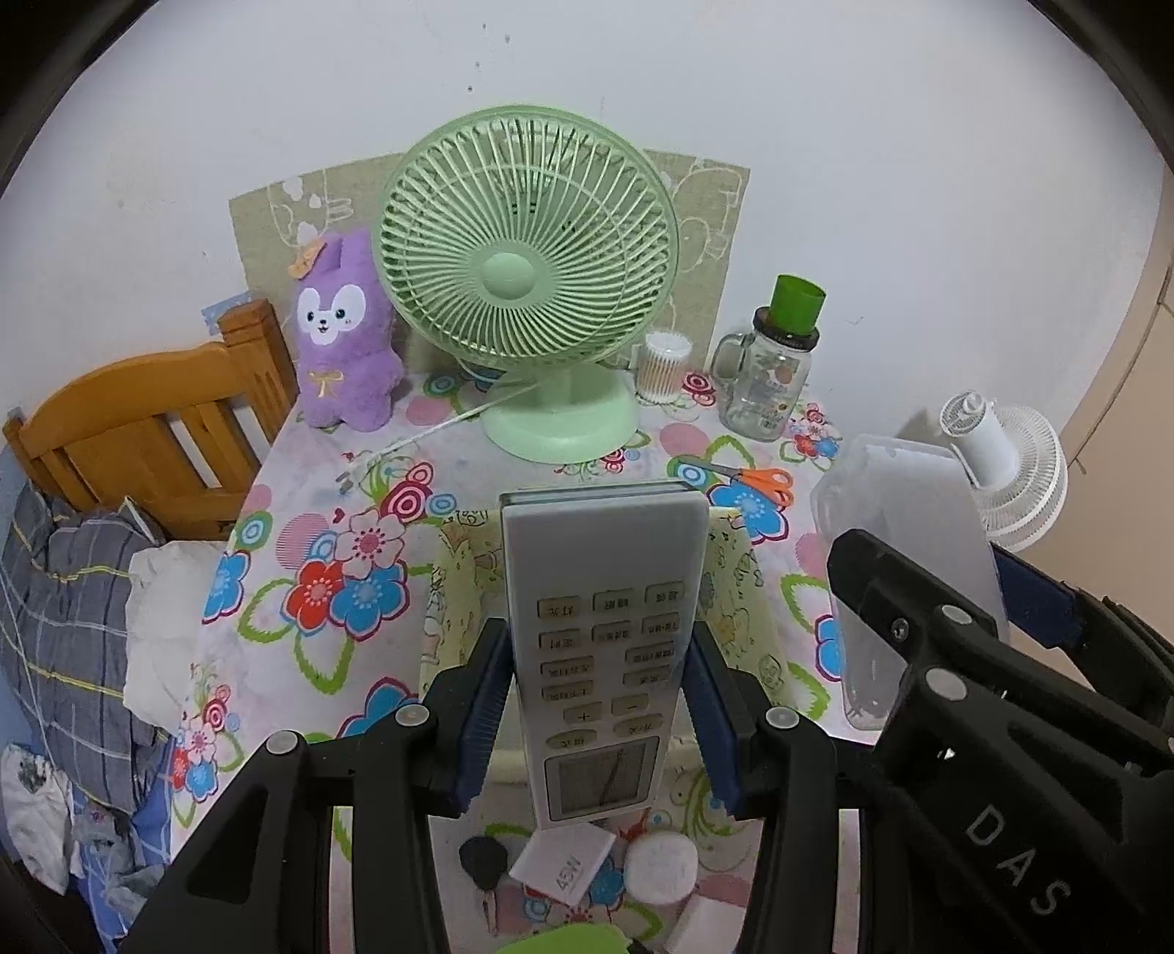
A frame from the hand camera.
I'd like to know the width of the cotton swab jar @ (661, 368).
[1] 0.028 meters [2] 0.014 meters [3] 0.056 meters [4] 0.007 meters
[3] 0.056 meters
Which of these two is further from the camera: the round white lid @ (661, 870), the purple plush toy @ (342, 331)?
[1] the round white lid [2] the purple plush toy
[2] the purple plush toy
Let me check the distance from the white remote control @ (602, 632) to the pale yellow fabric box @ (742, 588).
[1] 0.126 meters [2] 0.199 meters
[2] 0.199 meters
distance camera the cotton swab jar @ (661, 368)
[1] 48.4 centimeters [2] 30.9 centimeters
[1] 48.4 centimeters
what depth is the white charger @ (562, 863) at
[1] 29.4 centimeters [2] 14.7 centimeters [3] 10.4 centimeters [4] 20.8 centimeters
[4] 20.8 centimeters
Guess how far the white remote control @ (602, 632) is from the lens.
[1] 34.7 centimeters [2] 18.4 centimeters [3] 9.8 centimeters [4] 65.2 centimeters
[3] 9.8 centimeters
